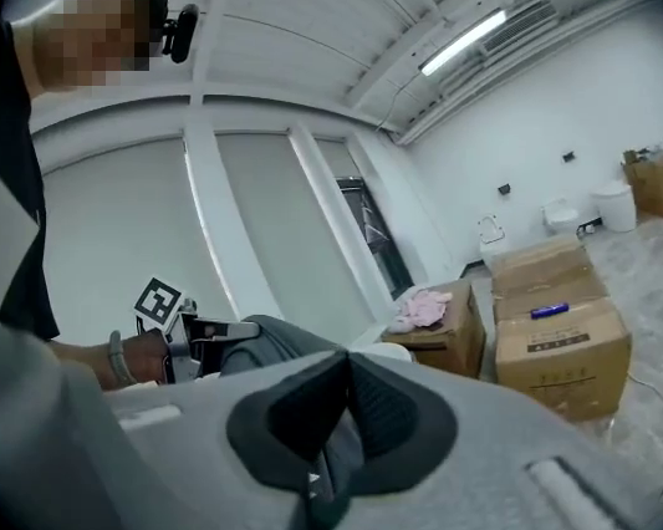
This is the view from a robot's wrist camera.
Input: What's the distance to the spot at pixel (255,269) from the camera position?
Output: around 113.8 centimetres
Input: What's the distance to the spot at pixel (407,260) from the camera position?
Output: around 227.5 centimetres
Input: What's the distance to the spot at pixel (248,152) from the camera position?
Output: around 148.4 centimetres
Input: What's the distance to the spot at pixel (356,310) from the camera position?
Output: around 168.4 centimetres
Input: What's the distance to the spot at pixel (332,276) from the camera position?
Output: around 164.5 centimetres
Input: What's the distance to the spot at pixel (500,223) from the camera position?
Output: around 221.8 centimetres
